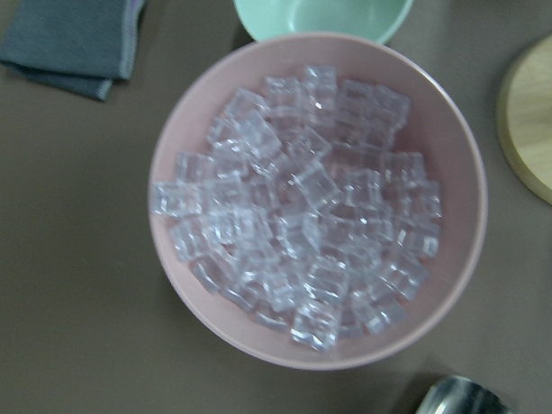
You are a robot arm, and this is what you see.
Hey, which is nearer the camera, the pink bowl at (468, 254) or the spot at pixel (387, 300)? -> pink bowl at (468, 254)
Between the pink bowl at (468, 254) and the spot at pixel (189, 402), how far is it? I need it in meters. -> 0.247
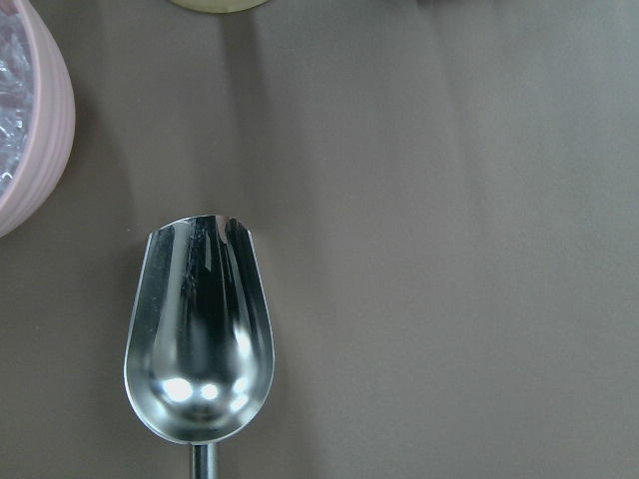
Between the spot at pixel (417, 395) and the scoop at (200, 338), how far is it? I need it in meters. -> 0.159
